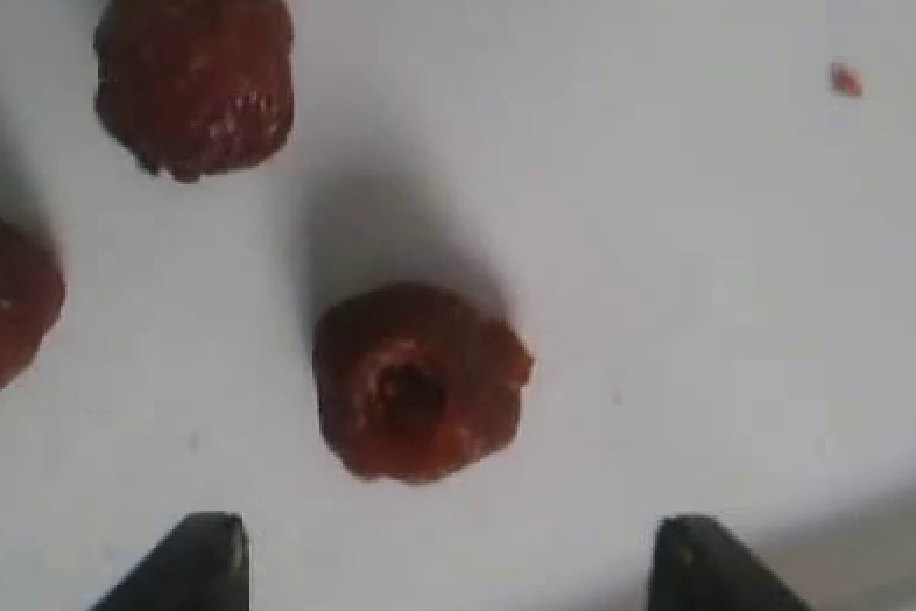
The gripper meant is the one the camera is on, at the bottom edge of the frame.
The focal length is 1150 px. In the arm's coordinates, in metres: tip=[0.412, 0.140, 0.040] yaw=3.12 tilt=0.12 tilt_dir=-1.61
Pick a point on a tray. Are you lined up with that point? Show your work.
Tray: at (879, 329)
Spot straight below the gripper: (440, 446)
Error right in the image: about 0.066 m
Error up in the image: about 0.012 m
Image right, in the arm's axes = (cos(yaw), sin(yaw)) = (cos(3.12), sin(3.12)) = (-1.000, 0.022)
Image up, in the arm's axes = (-sin(yaw), cos(yaw)) = (-0.022, -1.000)
Move = error right * image right + error up * image up = 0.066 * (-1.000, 0.022) + 0.012 * (-0.022, -1.000) = (-0.066, -0.011) m
Goal = tip + move = (0.412, 0.140) + (-0.066, -0.011) = (0.346, 0.129) m
Length of the move = sqrt((-0.066)^2 + (-0.011)^2) = 0.067 m
Lined up (within 0.02 m)? 0.067 >= 0.02, so no
